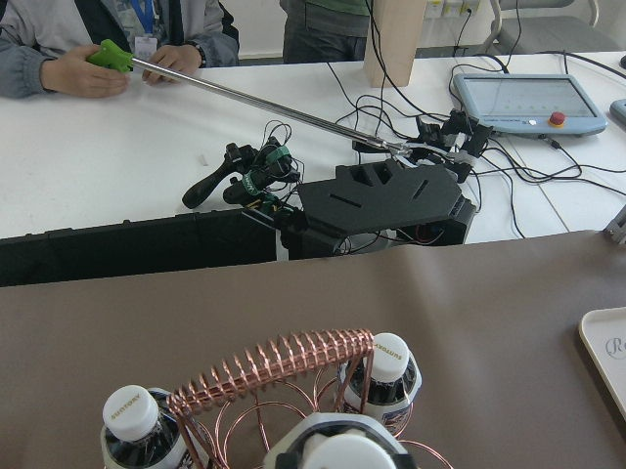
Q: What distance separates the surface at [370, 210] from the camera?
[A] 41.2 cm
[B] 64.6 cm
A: [B] 64.6 cm
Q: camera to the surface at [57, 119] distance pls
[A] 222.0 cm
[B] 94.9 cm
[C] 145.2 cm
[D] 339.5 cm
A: [B] 94.9 cm
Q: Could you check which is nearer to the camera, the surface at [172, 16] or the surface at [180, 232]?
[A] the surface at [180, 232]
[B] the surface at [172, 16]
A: [A] the surface at [180, 232]
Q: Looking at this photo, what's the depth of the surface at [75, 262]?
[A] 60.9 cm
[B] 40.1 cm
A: [A] 60.9 cm
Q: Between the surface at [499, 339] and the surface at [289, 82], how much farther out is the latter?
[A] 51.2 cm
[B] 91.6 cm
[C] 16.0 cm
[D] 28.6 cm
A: [A] 51.2 cm
